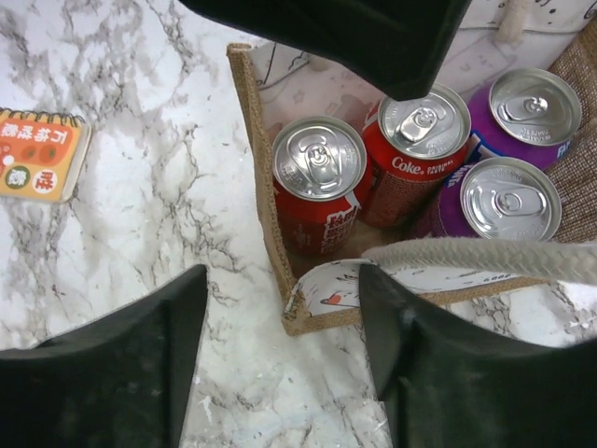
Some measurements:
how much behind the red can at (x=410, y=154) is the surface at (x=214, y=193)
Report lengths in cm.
12.0 centimeters
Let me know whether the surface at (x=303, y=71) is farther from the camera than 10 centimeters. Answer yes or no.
yes
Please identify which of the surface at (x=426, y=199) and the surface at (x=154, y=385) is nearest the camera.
the surface at (x=154, y=385)
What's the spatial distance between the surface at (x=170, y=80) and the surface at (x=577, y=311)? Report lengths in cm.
41.7 centimeters
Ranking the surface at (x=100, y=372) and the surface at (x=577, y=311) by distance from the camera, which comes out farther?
the surface at (x=577, y=311)
